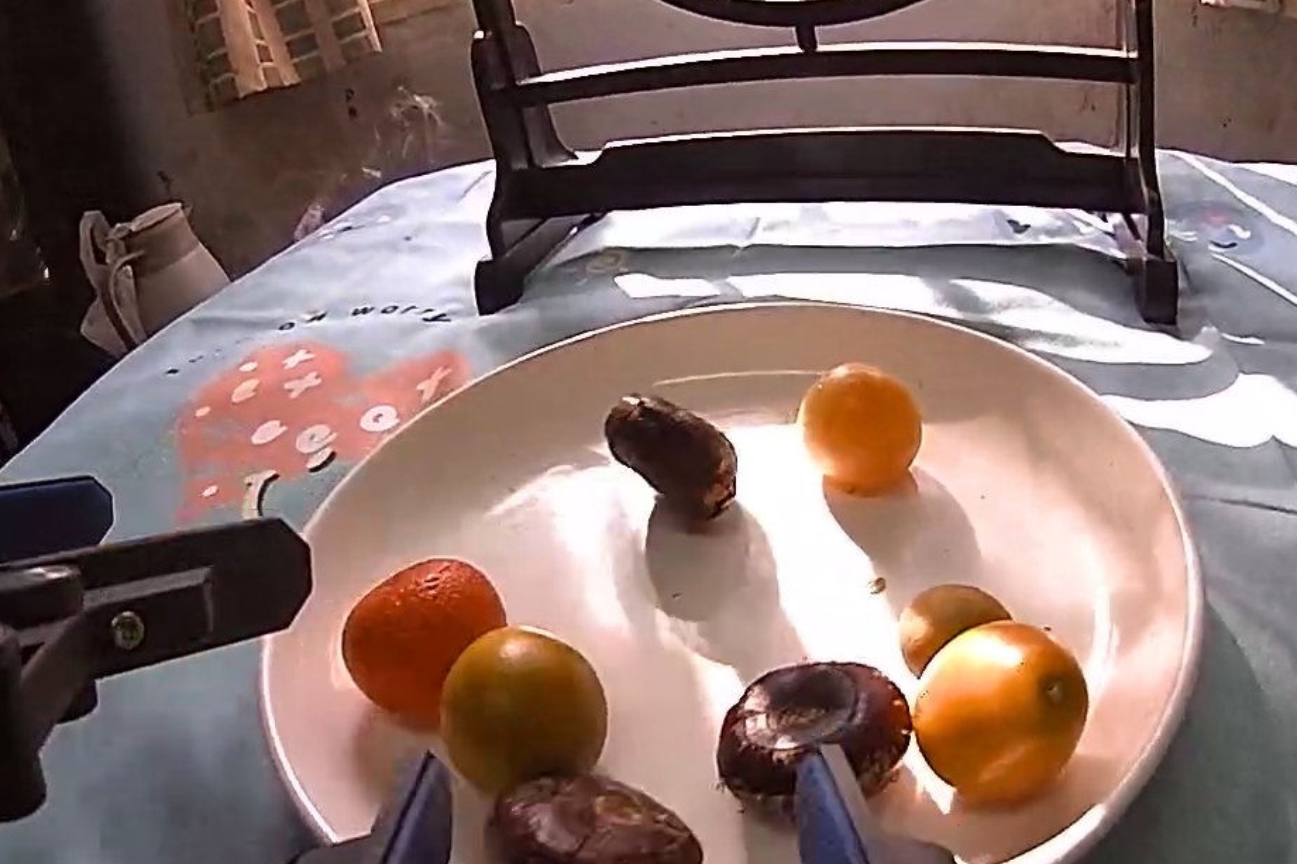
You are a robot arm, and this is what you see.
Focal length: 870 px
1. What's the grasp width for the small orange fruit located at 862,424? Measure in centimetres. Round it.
4 centimetres.
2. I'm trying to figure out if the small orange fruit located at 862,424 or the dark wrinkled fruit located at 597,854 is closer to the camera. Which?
The dark wrinkled fruit.
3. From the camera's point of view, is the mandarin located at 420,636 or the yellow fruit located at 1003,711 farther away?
The mandarin.
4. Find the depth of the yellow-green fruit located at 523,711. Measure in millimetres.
185 millimetres.
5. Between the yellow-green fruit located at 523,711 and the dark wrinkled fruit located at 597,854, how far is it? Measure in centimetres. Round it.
4 centimetres.
